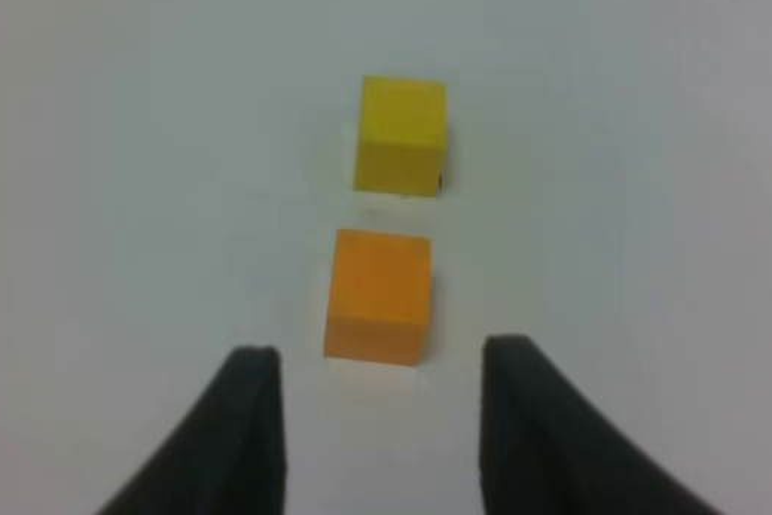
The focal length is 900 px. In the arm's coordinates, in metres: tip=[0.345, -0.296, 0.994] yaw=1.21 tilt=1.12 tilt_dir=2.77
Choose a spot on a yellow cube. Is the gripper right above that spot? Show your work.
Yellow cube: pixel (400, 134)
Spot straight below the gripper: below the picture
Offset right in the picture ≈ 0.036 m
Offset up in the picture ≈ 0.217 m
Picture right, in the arm's axes = (cos(yaw), sin(yaw)) = (cos(1.21), sin(1.21)) = (0.353, 0.936)
Picture up, in the arm's axes = (-sin(yaw), cos(yaw)) = (-0.936, 0.353)
Move = offset right × picture right + offset up × picture up = 0.036 × (0.353, 0.936) + 0.217 × (-0.936, 0.353) = (-0.190, 0.110) m
Target = tip + move = (0.345, -0.296) + (-0.190, 0.110) = (0.155, -0.186) m
Length of the move = √((-0.190)² + 0.110²) = 0.220 m
Lined up (within 0.02 m)? 0.220 ≥ 0.02, so no
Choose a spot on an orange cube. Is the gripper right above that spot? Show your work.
Orange cube: pixel (378, 295)
Spot straight below the gripper: below the picture
Offset right in the picture ≈ 0.023 m
Offset up in the picture ≈ 0.136 m
Picture right, in the arm's axes = (cos(yaw), sin(yaw)) = (cos(1.21), sin(1.21)) = (0.353, 0.936)
Picture up, in the arm's axes = (-sin(yaw), cos(yaw)) = (-0.936, 0.353)
Move = offset right × picture right + offset up × picture up = 0.023 × (0.353, 0.936) + 0.136 × (-0.936, 0.353) = (-0.119, 0.070) m
Target = tip + move = (0.345, -0.296) + (-0.119, 0.070) = (0.226, -0.226) m
Length of the move = √((-0.119)² + 0.070²) = 0.138 m
Lined up (within 0.02 m)? 0.138 ≥ 0.02, so no
